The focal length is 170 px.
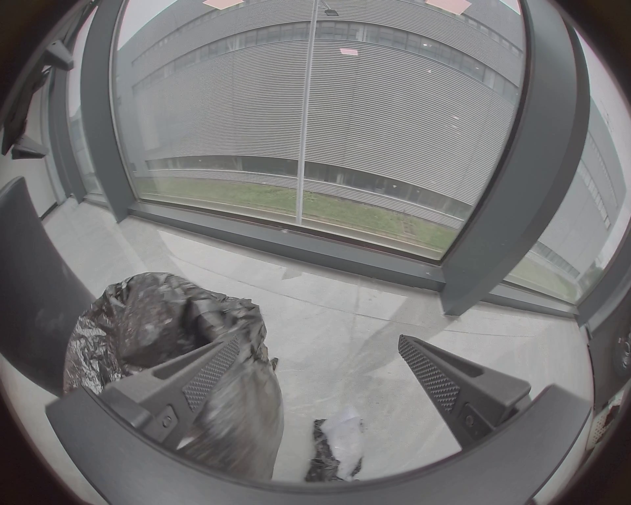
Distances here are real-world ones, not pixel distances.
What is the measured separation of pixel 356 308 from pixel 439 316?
9.67 inches

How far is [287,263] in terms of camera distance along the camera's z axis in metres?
0.484

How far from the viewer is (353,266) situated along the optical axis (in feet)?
1.499

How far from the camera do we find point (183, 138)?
414 millimetres

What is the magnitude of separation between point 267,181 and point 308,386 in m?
0.507

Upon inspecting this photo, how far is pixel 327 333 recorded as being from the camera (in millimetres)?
346

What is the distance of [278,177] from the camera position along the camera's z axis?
1.450ft

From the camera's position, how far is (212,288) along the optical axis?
402mm

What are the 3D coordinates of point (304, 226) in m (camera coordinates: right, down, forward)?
(-0.032, -0.082, 0.521)

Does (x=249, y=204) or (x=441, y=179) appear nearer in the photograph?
(x=441, y=179)

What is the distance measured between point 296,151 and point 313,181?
8.8 cm

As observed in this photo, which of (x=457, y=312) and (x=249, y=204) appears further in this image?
(x=249, y=204)

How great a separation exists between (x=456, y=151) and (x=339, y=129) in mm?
271

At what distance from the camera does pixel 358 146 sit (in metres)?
0.344

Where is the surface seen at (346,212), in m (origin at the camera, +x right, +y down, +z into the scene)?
(0.088, -0.112, 0.460)

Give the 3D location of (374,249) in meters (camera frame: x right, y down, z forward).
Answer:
(0.176, -0.010, 0.483)

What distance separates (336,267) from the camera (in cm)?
47.5

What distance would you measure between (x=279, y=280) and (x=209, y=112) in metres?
0.527

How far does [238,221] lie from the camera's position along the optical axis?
0.537 meters

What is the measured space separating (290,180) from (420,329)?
1.689ft
